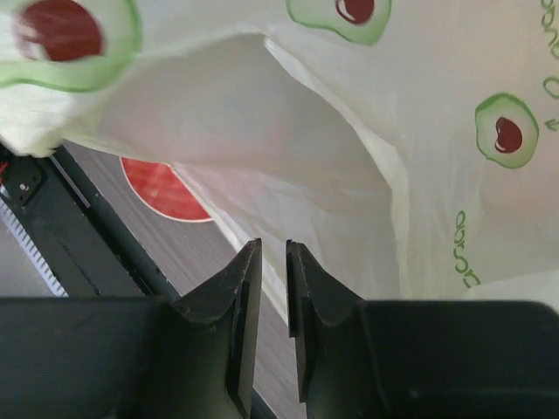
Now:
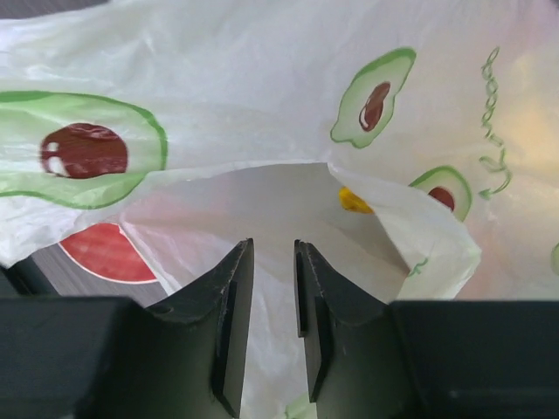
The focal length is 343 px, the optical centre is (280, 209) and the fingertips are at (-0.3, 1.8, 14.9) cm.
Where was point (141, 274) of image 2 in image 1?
[201, 212]
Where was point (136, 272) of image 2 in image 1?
[199, 211]
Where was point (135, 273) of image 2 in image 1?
[198, 212]
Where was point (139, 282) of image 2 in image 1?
[200, 220]
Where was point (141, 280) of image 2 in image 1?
[202, 218]
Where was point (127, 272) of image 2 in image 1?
[191, 212]
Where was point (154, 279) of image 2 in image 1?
[209, 218]
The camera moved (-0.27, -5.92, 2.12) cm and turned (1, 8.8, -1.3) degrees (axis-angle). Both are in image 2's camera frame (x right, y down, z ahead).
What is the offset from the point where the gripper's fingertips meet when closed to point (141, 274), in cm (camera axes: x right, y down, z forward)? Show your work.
Same point in image 1: (201, 212)
Lens distortion: small
With the camera's turn undone = (201, 212) rotated by (-1, -8.8, 1.3) degrees = (143, 216)
Disparity in y = 216 - 274 = -58 px
Pixels from centre = 216 - 209 = 7 px
Depth = (focal length * move down - pixels from centre * move ahead) / disparity = (343 * (-5.92) - 7 * 2.12) / (-58) = (-2030.56 - 14.84) / (-58) = -2045.4 / (-58) = 35.3 cm
Right of the camera ≈ -14.4 cm
Down from the camera ≈ 6.8 cm
From the fingertips = (right, down, depth) - fingertips = (-14.4, 6.8, 35.3) - (-0.3, 1.8, 14.9) = (-14.1, 5.0, 20.4) cm
Between the fingers? no
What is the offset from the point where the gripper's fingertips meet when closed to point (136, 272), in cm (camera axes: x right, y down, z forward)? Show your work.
Same point in image 1: (199, 211)
Lens distortion: small
With the camera's turn undone = (199, 211) rotated by (-1, -8.8, 1.3) degrees = (141, 215)
Disparity in y = 215 - 272 = -57 px
Pixels from centre = 215 - 209 = 6 px
Depth = (focal length * move down - pixels from centre * move ahead) / disparity = (343 * (-5.92) - 6 * 2.12) / (-57) = (-2030.56 - 12.72) / (-57) = -2043.28 / (-57) = 35.8 cm
Right of the camera ≈ -15.2 cm
Down from the camera ≈ 6.7 cm
From the fingertips = (right, down, depth) - fingertips = (-15.2, 6.7, 35.8) - (-0.3, 1.8, 14.9) = (-14.9, 4.9, 20.9) cm
Between the fingers? no
